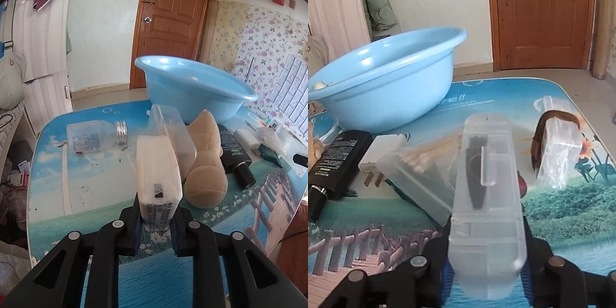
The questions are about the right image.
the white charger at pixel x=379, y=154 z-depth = 189 mm.
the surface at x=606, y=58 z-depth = 1309 mm.
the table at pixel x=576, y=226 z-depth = 133 mm.
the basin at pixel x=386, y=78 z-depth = 190 mm.
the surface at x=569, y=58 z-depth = 1542 mm.
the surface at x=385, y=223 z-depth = 162 mm.
